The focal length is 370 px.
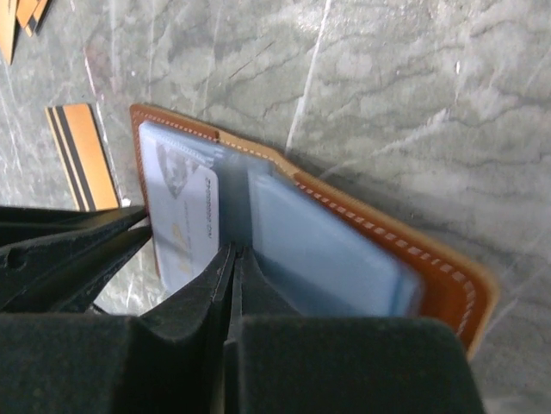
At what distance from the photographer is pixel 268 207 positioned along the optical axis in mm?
128

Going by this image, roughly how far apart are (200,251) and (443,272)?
101mm

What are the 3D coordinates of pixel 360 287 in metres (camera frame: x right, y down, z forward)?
(0.024, 0.023, 0.108)

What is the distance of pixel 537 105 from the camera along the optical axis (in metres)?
0.080

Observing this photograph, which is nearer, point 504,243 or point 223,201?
point 504,243

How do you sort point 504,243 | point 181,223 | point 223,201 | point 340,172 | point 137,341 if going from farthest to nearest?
point 181,223
point 223,201
point 340,172
point 504,243
point 137,341

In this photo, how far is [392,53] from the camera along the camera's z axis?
93 mm

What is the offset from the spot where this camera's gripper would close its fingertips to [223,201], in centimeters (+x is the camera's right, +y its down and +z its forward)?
(-0.4, -2.0, -0.5)

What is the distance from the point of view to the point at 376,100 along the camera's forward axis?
100mm

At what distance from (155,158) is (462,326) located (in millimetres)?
134

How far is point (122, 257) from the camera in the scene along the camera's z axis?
0.184 m

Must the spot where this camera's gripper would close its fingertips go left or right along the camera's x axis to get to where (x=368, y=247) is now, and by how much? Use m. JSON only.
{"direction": "right", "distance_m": 0.041}

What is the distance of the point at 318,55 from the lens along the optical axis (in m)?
0.106

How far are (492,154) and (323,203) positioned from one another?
0.046 metres

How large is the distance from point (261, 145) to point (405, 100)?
5.1cm

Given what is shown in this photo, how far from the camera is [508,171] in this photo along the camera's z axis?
0.088 meters

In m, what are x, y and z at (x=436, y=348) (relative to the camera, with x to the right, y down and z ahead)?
(0.014, 0.012, 0.032)

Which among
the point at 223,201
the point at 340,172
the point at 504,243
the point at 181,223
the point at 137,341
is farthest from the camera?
the point at 181,223

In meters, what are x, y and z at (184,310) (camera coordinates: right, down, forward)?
(-0.020, 0.023, 0.080)

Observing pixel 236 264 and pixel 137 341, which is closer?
pixel 137 341

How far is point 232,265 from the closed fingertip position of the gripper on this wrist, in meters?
0.031

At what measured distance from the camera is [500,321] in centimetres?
10.2

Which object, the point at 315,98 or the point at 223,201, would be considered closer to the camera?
the point at 315,98

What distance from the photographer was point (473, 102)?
87 mm

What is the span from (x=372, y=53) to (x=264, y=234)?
0.068 meters

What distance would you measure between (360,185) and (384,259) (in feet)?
0.078

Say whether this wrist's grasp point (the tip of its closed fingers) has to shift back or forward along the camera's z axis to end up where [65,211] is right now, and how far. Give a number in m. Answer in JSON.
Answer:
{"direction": "forward", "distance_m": 0.039}
